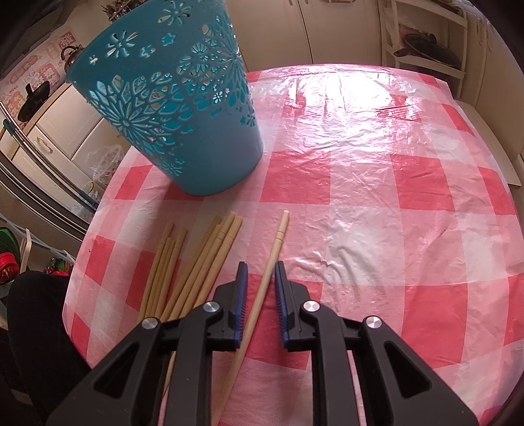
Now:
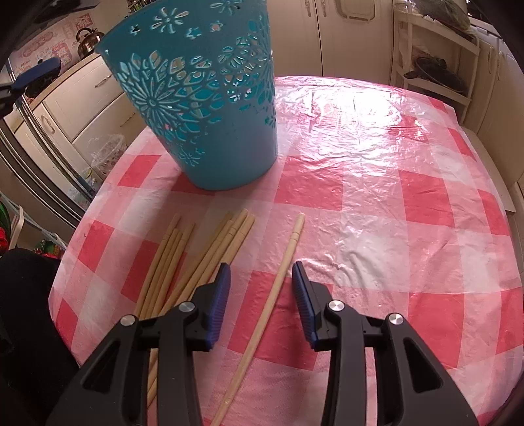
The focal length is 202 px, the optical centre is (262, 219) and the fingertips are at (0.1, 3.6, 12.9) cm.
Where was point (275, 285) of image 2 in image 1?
[261, 286]
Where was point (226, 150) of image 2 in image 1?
[205, 156]
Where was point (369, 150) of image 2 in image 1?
[357, 136]
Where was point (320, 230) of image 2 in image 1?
[308, 226]
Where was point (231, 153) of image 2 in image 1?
[210, 159]
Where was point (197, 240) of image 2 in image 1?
[190, 246]
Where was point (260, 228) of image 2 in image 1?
[247, 230]
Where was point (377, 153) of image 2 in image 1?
[366, 138]
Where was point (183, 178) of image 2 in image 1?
[173, 186]
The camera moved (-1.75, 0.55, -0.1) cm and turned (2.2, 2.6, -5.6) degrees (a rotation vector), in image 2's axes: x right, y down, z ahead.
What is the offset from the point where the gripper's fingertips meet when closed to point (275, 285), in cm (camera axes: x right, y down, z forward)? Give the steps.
Match in image 1: (261, 286)
Lens distortion: small
Corrected for the turn = (261, 286) rotated by (-2.2, -2.6, 5.6) degrees = (245, 294)
Shift in x = 245 − 275 = -30 px
Pixels from centre = 245 − 262 = -17 px
Depth = (focal length × move right − pixels from centre × move ahead) ÷ shift = (202 × (-1.75) − (-17) × (-0.1)) ÷ (-30) = (-353.5 − 1.7) ÷ (-30) = -355.2 ÷ (-30) = 11.8 cm
Right of the camera ≈ 0.8 cm
Down from the camera ≈ 4.1 cm
Offset = (right, down, depth) − fingertips = (0.8, 4.1, 11.8) − (0.1, 3.6, 12.9) = (0.7, 0.5, -1.1) cm
Between the fingers? yes
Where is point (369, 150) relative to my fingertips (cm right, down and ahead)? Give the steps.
Match in image 1: (357, 136)
Lens distortion: too large to triangulate
Depth ≈ 17.3 cm
Right of the camera ≈ 10.8 cm
Down from the camera ≈ -6.9 cm
Offset = (right, down, depth) − fingertips = (10.8, -6.9, 17.3) − (0.1, 3.6, 12.9) = (10.7, -10.5, 4.4) cm
Between the fingers? no
